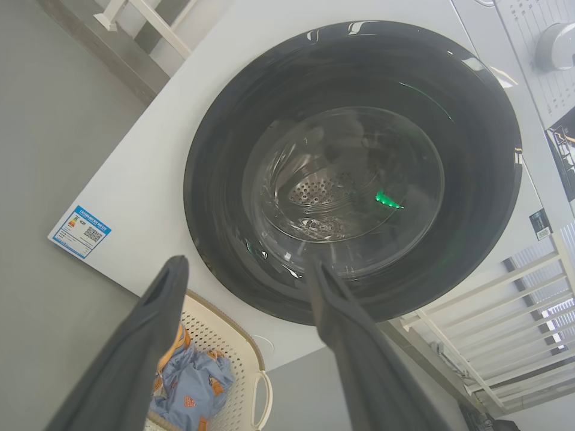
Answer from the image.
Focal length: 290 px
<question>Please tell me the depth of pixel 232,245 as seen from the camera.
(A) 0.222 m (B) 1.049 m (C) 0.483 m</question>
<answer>C</answer>
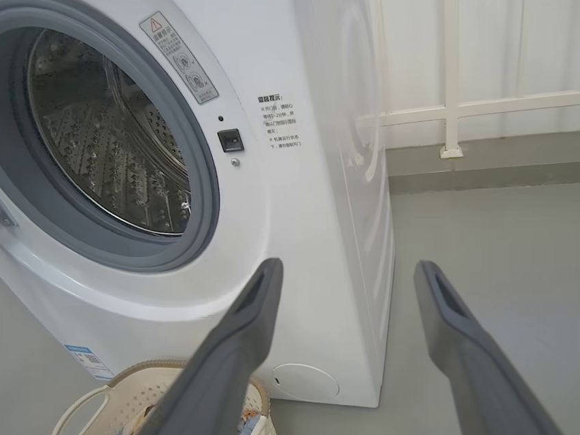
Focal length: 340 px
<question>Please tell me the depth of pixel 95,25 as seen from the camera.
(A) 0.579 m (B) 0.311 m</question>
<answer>B</answer>
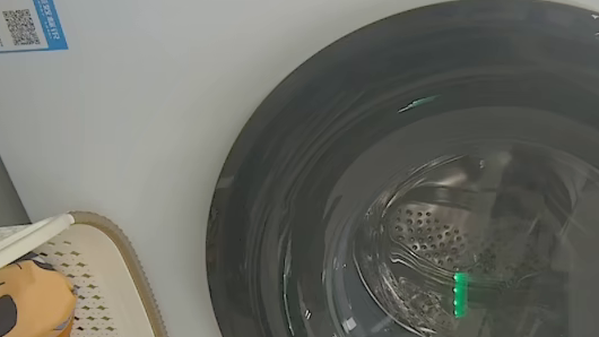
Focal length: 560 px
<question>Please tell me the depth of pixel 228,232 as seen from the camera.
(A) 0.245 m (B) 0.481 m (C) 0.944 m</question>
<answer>B</answer>
